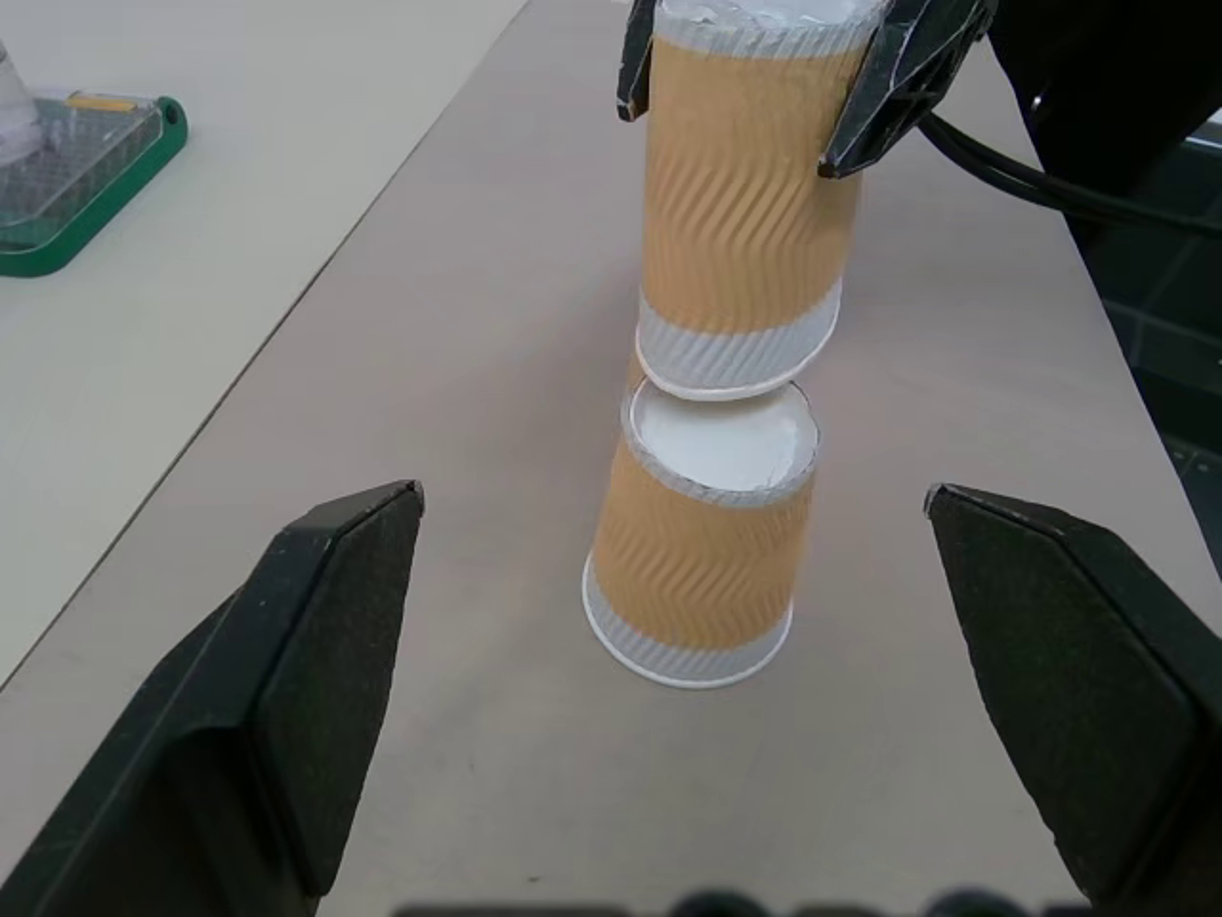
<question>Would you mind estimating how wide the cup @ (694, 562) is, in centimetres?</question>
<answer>~5.6 cm</answer>
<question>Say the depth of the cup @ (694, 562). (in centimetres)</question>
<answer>~19.2 cm</answer>
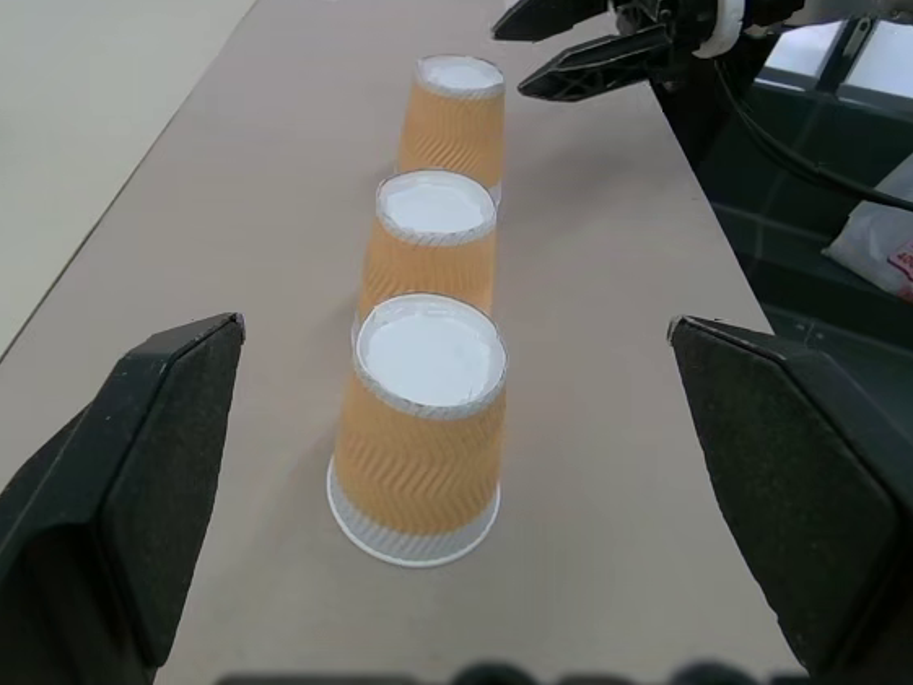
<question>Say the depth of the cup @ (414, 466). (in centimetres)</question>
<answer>~20.2 cm</answer>
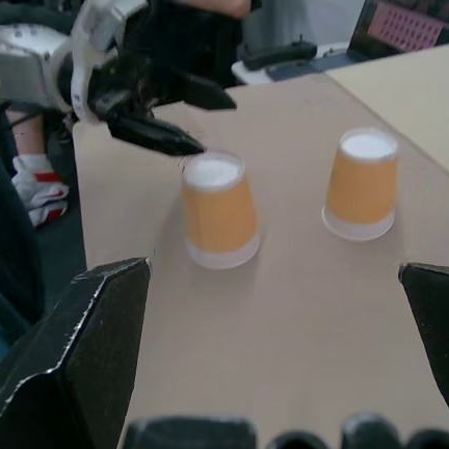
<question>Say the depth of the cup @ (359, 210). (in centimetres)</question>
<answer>~37.8 cm</answer>
